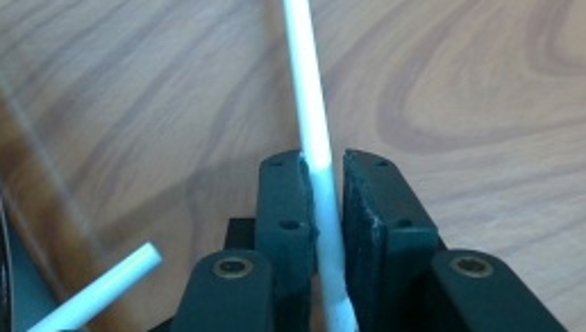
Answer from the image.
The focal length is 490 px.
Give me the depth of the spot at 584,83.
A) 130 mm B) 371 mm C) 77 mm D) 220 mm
A
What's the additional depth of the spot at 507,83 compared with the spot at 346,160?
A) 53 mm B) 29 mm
B
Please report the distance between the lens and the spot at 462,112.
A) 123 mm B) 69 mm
A
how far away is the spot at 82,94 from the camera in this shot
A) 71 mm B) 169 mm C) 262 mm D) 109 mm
D
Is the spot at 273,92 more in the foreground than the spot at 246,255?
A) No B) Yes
A
